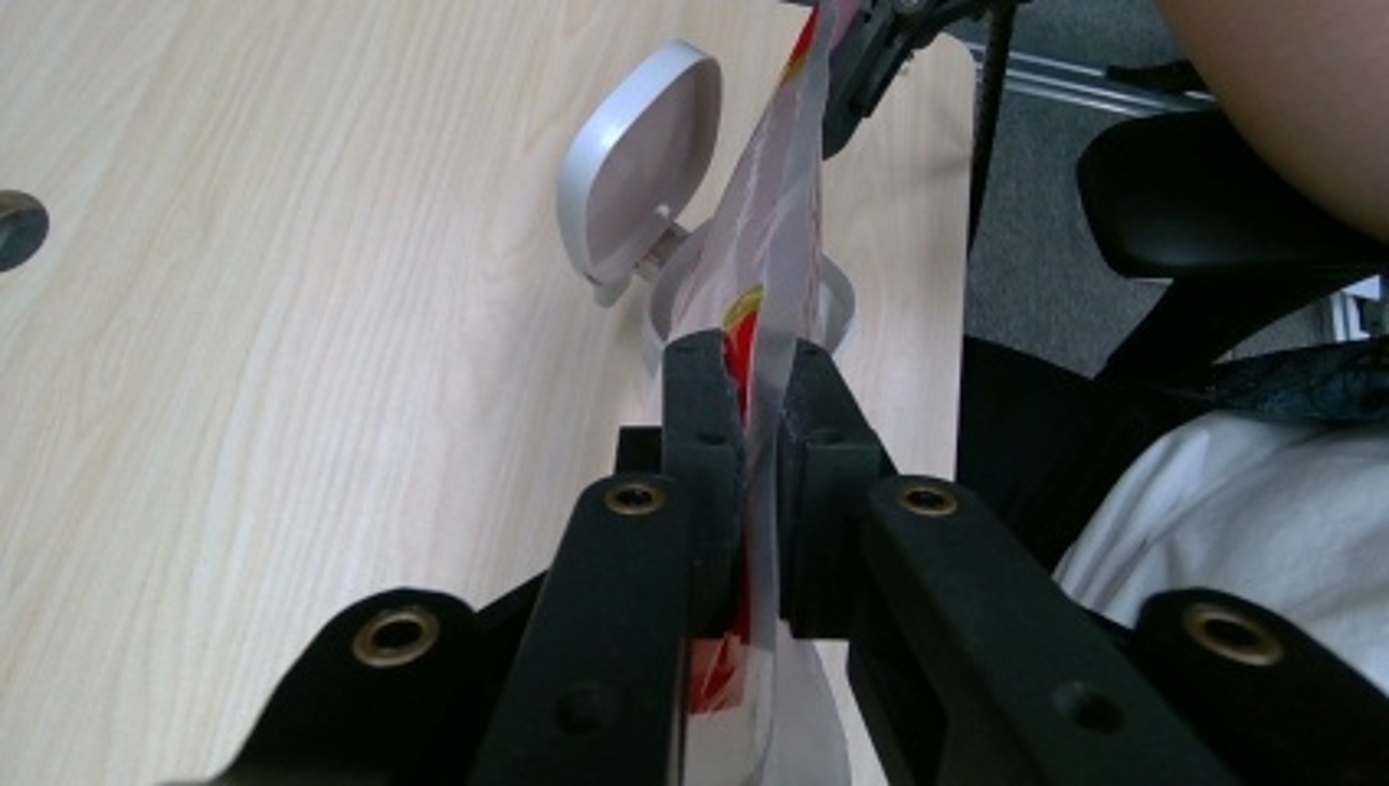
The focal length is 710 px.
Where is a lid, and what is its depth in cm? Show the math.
Pixel: (643, 158)
Endpoints: (593, 292), (677, 40)
Size in the image = √((677 - 593)² + (292 - 40)²) = 266 px
True size ≈ 8.8 cm
Distance from the camera = focal length · true size / size in the image = 710 · 8.8 / 266 = 23.5 cm
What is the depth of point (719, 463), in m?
0.085
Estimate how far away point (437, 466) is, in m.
0.348
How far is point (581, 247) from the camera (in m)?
0.223
